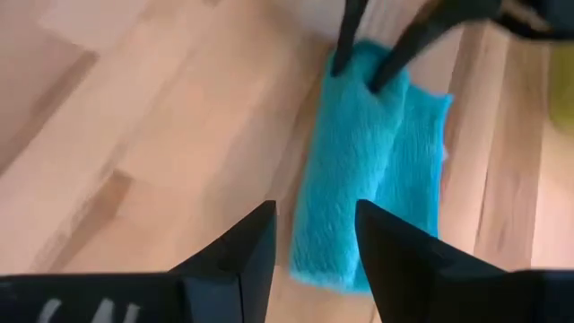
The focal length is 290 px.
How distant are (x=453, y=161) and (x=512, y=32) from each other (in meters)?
0.091

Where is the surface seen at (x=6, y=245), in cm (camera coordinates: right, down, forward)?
(-13.7, 4.0, 14.0)

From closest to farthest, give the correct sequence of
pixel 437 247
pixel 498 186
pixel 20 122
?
pixel 437 247
pixel 20 122
pixel 498 186

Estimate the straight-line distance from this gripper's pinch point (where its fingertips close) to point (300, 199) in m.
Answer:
0.066

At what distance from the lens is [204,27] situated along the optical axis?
0.201 m

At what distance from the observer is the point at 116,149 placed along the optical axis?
16.4 cm

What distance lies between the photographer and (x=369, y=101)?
0.197m

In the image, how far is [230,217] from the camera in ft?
0.545

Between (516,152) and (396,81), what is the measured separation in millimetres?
113

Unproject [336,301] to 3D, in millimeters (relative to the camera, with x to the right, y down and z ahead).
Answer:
(27, 79, 164)

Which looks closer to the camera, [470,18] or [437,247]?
[437,247]

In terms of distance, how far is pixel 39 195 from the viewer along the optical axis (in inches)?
5.88

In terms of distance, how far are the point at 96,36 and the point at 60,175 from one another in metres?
0.091

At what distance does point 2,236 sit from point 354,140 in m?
0.193

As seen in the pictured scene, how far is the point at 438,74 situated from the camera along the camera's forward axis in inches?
9.14

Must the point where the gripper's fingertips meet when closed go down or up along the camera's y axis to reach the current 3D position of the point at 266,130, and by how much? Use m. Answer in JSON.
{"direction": "up", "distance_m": 0.039}

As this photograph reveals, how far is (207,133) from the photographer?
0.178 metres

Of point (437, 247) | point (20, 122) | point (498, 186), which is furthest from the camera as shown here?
point (498, 186)

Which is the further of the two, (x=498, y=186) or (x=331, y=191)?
(x=498, y=186)

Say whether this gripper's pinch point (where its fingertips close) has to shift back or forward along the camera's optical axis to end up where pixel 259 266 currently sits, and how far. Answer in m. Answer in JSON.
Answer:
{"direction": "back", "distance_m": 0.036}

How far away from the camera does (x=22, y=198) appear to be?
5.80 inches

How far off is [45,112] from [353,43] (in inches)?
8.02

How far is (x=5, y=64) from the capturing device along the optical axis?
0.166m

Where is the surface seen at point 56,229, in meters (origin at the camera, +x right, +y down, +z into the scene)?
(-0.118, 0.034, 0.146)

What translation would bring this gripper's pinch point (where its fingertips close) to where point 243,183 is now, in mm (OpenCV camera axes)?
(-37, -6, 64)

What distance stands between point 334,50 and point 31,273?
224 millimetres
